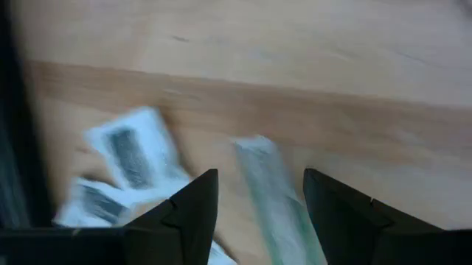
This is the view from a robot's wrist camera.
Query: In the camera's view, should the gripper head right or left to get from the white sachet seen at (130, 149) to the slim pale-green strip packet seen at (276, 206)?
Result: Right
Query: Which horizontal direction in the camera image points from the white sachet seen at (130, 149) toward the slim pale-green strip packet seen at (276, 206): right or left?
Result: Right
